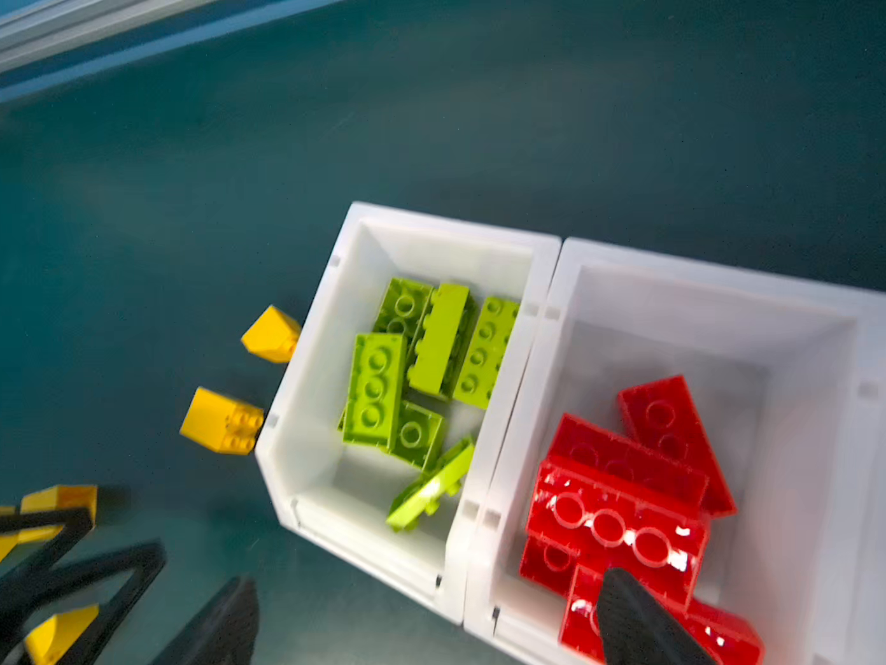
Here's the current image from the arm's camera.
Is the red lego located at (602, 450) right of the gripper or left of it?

Right

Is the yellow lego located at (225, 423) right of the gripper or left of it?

Left

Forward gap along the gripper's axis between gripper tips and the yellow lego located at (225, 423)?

0.182 metres

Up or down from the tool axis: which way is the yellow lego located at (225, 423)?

Down

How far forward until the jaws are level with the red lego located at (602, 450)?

0.098 metres

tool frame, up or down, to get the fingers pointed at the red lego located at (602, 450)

Down

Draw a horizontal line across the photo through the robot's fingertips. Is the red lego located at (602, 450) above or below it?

Above

